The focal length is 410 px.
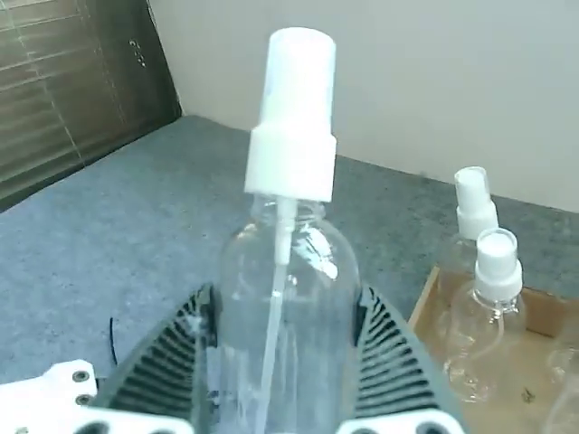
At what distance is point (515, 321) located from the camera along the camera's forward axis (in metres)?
0.230

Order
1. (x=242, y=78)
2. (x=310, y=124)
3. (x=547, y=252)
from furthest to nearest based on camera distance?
(x=242, y=78) → (x=547, y=252) → (x=310, y=124)

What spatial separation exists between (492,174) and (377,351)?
403mm

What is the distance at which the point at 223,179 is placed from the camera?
549mm

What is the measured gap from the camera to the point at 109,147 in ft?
2.260

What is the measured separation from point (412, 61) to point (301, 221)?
37.8 cm

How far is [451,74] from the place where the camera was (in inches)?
16.15

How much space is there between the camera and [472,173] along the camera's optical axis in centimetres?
23.9

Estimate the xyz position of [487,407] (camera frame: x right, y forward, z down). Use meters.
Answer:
(0.126, 0.275, 0.128)

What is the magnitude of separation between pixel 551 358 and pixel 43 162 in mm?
682

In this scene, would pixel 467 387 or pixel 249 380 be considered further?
pixel 467 387

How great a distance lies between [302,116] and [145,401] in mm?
76

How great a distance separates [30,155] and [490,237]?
64.3 cm

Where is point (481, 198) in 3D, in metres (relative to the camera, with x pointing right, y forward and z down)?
(0.106, 0.238, -0.011)

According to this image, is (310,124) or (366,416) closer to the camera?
(366,416)

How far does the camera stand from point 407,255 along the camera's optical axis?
39.5cm

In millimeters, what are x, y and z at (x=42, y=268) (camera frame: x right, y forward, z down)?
(-286, 454, 57)

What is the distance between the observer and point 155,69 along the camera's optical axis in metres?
0.691

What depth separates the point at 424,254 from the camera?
394 millimetres

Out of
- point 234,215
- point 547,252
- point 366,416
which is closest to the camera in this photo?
point 366,416

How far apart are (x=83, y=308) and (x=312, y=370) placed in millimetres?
357

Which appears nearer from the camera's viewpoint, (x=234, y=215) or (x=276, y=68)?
(x=276, y=68)

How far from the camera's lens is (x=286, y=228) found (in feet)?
0.353
